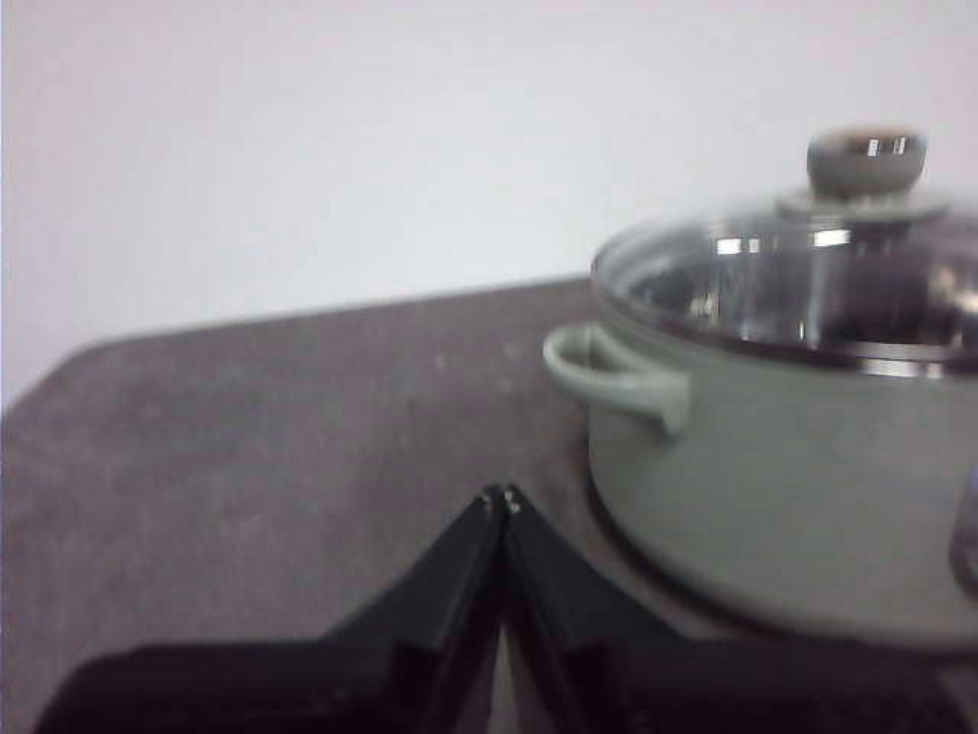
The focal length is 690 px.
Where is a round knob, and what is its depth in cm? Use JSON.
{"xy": [853, 164], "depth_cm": 28.8}
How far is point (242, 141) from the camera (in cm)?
71.1
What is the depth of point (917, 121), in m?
0.817
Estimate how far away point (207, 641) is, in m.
0.324
